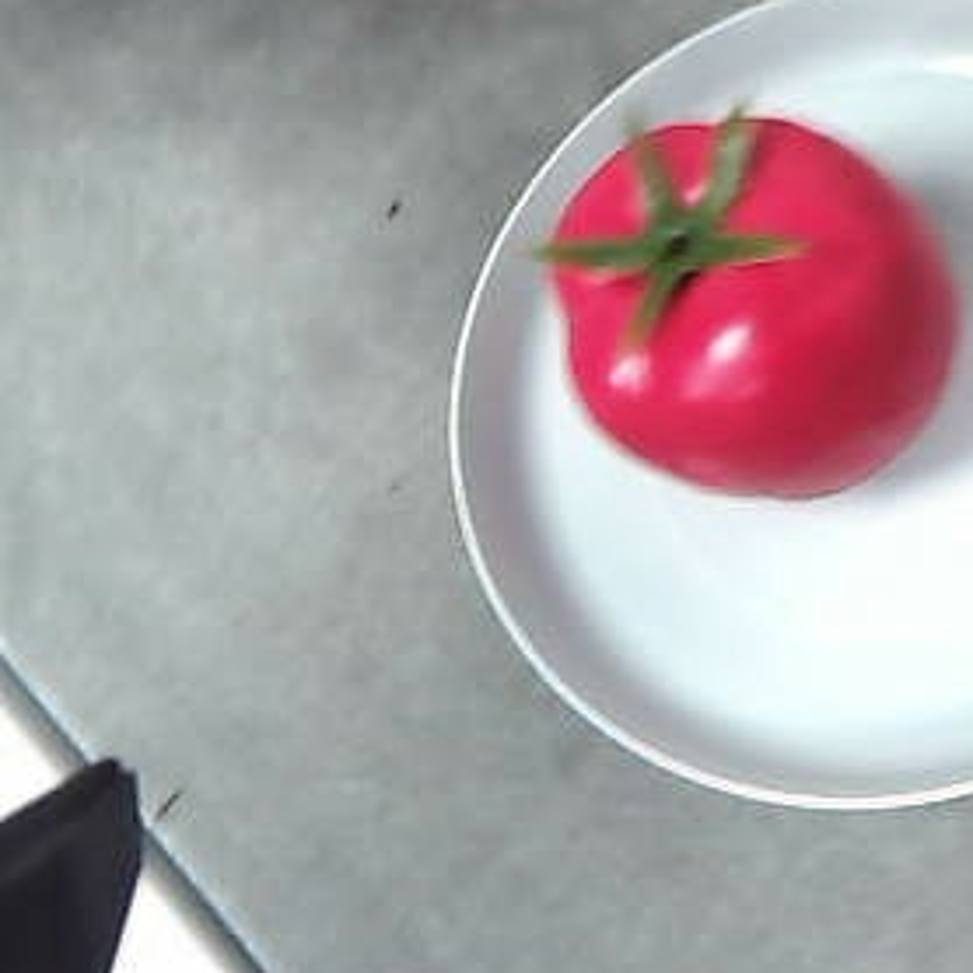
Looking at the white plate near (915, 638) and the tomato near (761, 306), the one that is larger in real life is the white plate.
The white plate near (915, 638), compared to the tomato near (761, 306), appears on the right side in the image.
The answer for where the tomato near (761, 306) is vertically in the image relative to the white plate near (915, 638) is up.
